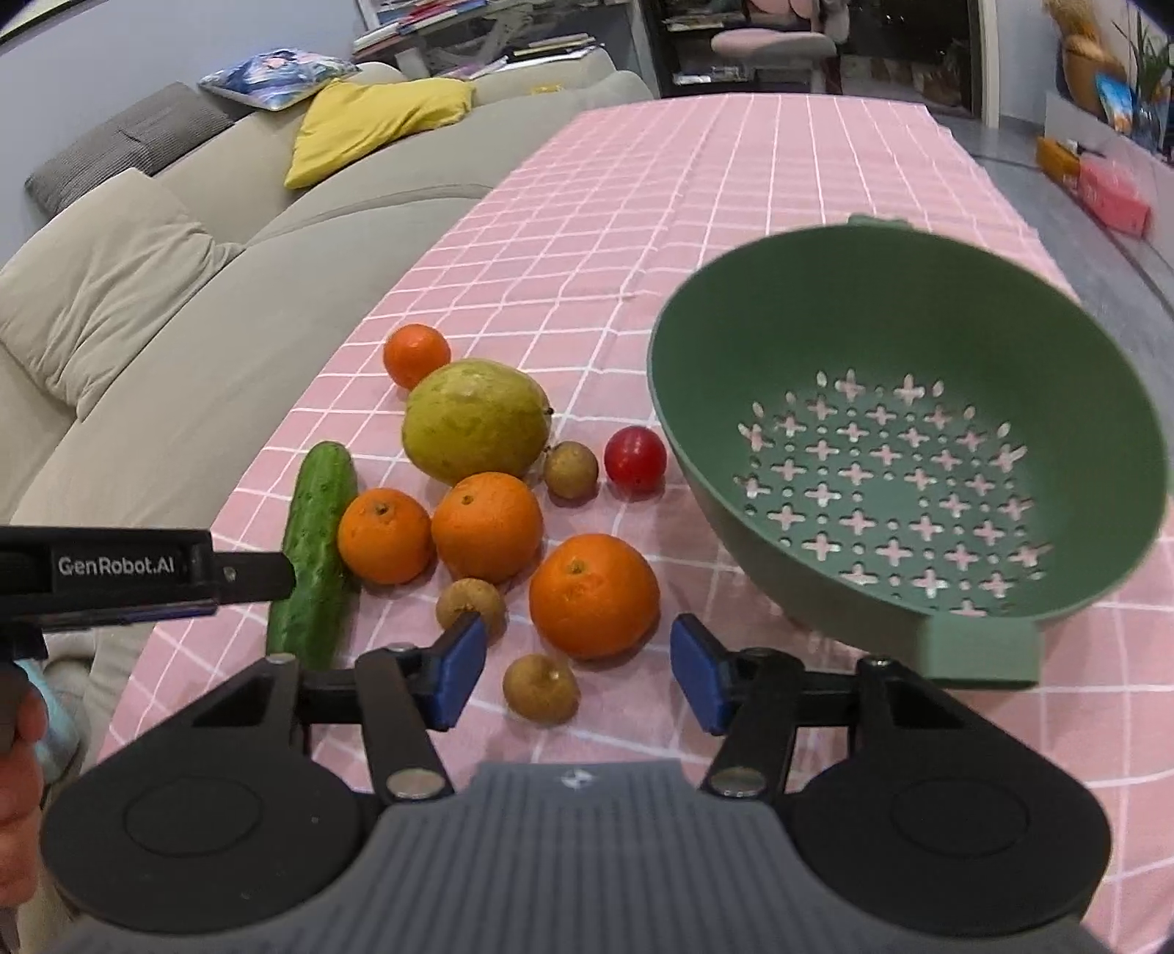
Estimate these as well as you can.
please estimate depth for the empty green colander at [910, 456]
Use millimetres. Approximately 217mm.
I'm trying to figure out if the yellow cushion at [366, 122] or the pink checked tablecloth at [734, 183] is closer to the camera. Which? The pink checked tablecloth.
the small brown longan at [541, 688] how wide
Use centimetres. Approximately 2.7cm.
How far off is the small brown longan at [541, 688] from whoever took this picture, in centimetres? Approximately 17.8cm.
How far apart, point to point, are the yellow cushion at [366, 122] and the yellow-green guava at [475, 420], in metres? Approximately 1.174m.
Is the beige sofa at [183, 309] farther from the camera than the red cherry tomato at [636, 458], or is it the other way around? The beige sofa.
